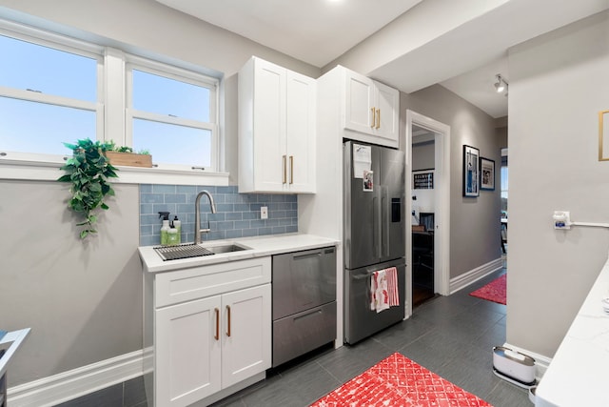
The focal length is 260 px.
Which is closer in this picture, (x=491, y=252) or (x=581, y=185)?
(x=581, y=185)

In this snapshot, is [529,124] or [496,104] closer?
[529,124]

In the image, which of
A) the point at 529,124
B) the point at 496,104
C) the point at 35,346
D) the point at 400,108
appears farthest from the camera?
the point at 496,104

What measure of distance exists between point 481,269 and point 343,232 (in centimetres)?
320

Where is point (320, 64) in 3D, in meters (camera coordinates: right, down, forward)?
(0.18, -1.56, 2.88)

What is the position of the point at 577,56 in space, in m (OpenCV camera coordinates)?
(1.82, -0.98, 1.71)

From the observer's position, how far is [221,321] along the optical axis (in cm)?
159

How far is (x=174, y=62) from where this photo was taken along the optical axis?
215 cm

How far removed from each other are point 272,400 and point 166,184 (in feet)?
5.56

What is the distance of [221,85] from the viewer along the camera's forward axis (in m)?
2.38

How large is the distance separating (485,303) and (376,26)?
3.32 metres

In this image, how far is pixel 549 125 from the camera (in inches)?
71.8

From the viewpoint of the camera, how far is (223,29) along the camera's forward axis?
2293 mm

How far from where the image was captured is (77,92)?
1.84 meters

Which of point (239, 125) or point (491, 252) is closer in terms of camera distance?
point (239, 125)

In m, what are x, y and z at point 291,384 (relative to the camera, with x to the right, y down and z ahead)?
(-0.09, 1.25, 1.78)

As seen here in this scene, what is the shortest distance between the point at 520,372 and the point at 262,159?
242 cm

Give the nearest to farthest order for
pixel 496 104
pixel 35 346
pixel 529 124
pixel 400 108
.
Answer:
pixel 35 346 → pixel 529 124 → pixel 400 108 → pixel 496 104

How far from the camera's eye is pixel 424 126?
3.14 metres

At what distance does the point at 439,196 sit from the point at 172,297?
328cm

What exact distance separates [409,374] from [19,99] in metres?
3.26

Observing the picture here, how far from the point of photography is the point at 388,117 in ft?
8.59

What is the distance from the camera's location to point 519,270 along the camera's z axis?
1.97 metres
